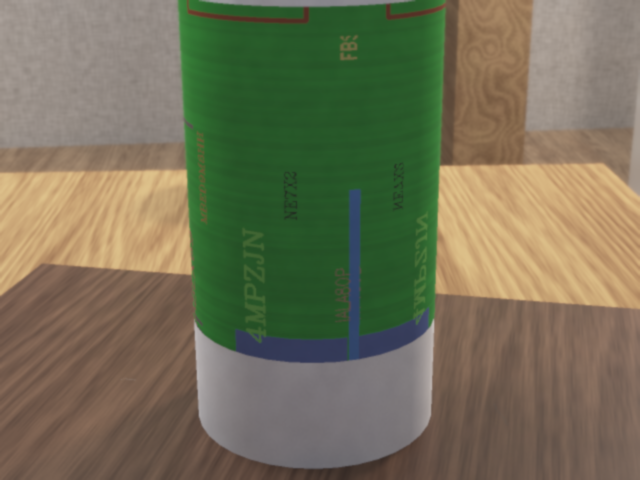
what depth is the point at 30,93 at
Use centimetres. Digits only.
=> 323.9
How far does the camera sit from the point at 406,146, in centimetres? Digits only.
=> 32.8
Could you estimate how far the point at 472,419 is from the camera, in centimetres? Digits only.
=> 38.6
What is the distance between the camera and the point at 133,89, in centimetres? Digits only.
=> 327.0
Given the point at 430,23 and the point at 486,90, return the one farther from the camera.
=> point at 486,90
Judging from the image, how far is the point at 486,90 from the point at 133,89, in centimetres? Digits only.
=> 169.7
